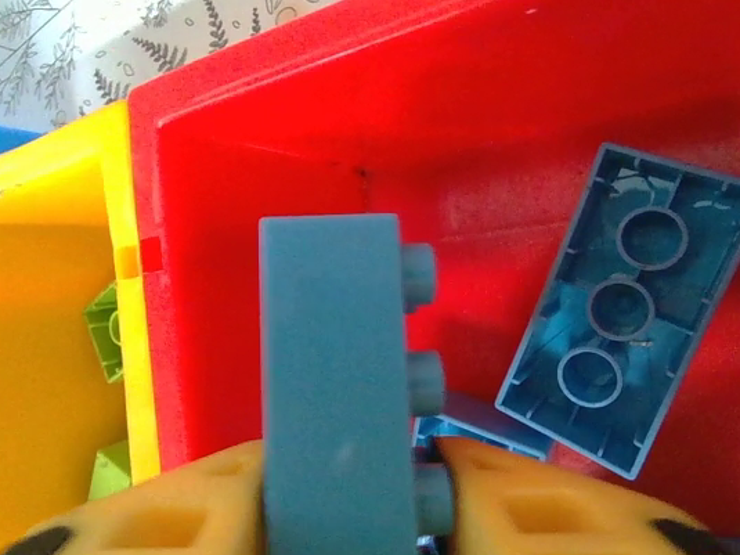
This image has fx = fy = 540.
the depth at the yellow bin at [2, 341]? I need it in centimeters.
Approximately 18.2cm.
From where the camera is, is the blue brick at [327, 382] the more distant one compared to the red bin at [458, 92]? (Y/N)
N.
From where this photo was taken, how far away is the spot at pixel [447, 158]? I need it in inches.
Approximately 5.9in.
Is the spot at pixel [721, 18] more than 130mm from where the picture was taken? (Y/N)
N.
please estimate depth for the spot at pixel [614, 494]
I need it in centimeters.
Approximately 7.1cm.
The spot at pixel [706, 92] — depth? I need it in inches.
Approximately 4.5in.
